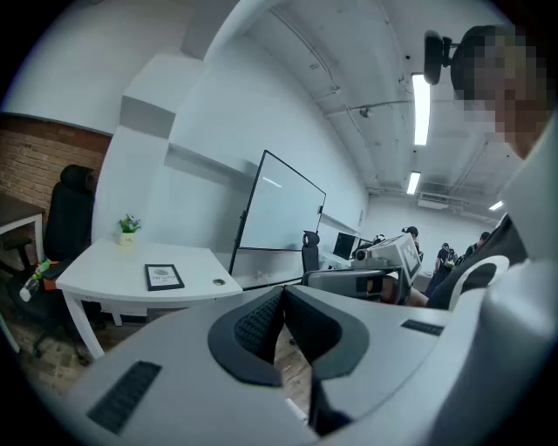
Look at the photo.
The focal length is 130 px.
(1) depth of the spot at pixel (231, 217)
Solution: Somewhere near 132.2 centimetres.
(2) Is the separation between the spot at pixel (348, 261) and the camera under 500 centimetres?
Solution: Yes.
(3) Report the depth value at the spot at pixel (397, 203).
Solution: About 396.1 centimetres from the camera.
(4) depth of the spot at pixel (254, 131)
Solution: I'd say 115.5 centimetres.
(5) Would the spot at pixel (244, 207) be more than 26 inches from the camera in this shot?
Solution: Yes.
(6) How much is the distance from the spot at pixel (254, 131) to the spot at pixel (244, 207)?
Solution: I'd say 80.1 centimetres.
